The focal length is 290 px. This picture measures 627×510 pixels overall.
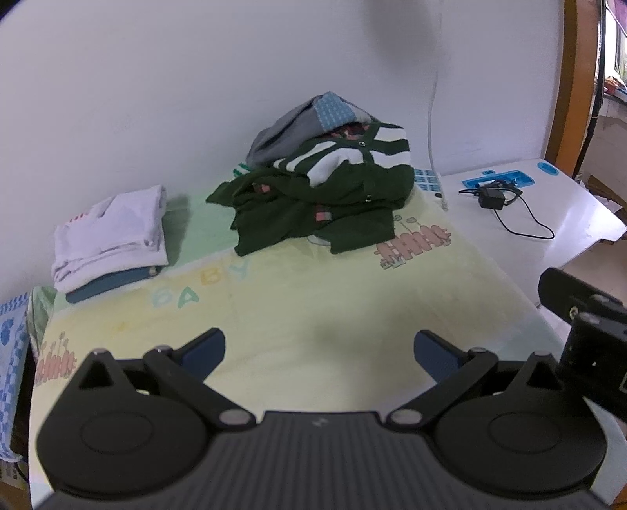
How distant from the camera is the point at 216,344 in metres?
0.13

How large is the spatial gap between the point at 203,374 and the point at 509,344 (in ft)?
1.06

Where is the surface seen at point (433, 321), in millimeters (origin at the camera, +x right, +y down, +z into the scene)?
(132, 70, 323)

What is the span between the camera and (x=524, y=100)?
0.73 meters

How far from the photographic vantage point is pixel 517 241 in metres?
0.58

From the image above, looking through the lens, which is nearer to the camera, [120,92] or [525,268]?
[120,92]

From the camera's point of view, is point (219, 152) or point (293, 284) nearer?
point (293, 284)

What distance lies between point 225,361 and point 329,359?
0.12 m

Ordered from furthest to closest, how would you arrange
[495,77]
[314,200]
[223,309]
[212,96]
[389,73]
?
[495,77] → [389,73] → [212,96] → [314,200] → [223,309]

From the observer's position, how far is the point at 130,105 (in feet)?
1.40

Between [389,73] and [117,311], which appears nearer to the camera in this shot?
[117,311]

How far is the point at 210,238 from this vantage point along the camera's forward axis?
1.597 ft

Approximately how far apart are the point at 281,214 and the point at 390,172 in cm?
18.8

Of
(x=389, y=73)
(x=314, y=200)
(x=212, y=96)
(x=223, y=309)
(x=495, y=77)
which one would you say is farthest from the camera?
(x=495, y=77)

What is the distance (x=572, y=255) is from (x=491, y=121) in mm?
498

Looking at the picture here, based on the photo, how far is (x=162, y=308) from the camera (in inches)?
14.99

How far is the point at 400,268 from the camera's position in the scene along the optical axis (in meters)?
0.39

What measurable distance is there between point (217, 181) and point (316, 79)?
315mm

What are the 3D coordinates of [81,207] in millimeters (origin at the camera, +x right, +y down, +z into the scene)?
(-562, -126, 504)

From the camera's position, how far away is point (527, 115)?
77.8 centimetres

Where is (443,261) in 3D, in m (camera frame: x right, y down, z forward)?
(0.171, 0.000, 0.386)

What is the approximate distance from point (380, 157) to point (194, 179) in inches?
15.90

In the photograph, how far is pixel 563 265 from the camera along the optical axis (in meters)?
0.51
